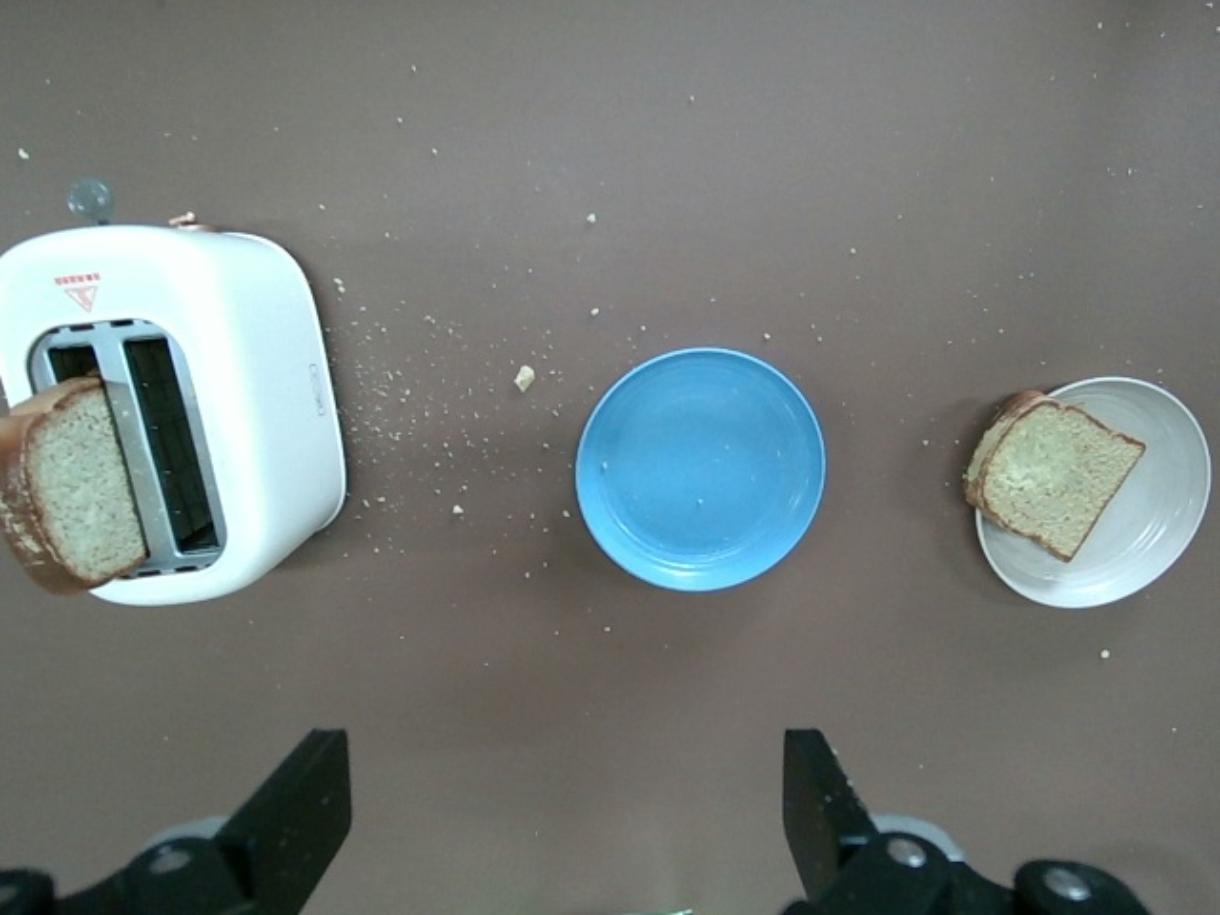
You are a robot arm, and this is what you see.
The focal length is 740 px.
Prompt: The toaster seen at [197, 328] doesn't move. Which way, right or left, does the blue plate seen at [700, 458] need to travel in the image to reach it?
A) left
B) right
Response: A

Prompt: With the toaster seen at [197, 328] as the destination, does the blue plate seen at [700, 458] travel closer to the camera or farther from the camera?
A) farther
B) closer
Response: B

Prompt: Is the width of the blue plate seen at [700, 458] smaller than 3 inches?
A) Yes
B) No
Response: B

